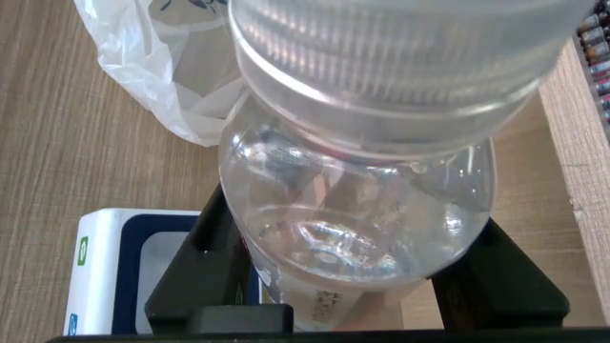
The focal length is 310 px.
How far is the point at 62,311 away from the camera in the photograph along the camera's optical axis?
217 millimetres

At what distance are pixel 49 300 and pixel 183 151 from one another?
15.3 centimetres

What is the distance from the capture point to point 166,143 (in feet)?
0.96

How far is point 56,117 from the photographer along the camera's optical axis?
0.24 meters

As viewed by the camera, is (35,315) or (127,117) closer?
(35,315)

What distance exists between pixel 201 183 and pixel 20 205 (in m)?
0.13

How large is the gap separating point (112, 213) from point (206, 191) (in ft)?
0.36

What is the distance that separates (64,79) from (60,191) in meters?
0.09

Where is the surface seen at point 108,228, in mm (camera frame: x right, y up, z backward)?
(-126, -36, -200)

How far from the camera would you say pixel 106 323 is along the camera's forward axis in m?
0.18

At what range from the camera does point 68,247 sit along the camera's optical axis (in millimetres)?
227

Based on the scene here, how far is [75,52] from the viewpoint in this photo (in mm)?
257

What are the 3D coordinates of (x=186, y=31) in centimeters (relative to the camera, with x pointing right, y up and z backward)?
(-12.2, 14.5, -32.0)

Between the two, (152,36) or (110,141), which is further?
(110,141)

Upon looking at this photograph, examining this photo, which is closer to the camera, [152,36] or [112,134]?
[152,36]

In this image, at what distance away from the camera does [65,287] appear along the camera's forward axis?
8.70 inches

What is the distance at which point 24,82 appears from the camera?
9.08 inches
